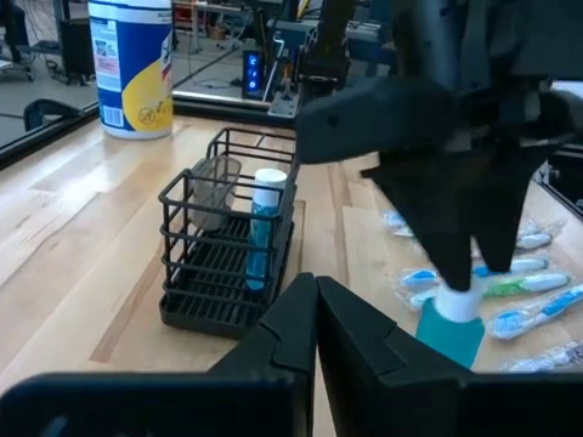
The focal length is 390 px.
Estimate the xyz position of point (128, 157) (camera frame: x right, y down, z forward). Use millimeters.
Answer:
(-224, -84, 532)

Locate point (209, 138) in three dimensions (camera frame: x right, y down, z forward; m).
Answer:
(-0.133, -0.129, 0.634)

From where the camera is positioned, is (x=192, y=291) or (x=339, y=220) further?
(x=339, y=220)

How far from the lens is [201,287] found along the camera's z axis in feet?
1.032

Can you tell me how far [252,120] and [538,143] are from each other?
571mm

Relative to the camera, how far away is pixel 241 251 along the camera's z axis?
35.7 cm

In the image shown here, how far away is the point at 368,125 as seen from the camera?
0.162 m

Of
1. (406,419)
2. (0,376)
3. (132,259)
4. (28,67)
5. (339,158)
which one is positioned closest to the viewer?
(406,419)

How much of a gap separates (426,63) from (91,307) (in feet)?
0.917

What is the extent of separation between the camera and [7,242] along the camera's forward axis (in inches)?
13.46

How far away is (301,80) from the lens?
2.241ft

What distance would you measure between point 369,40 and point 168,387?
120.9 centimetres

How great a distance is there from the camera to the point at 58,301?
0.960 ft

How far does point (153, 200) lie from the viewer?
1.441ft

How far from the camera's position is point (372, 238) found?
1.410 ft

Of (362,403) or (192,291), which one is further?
(192,291)

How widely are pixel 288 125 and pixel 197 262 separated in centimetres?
43.7

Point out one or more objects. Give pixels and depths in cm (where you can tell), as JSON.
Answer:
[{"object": "toothbrushing station", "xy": [233, 243]}, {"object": "white cap", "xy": [270, 179], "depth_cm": 29.8}]
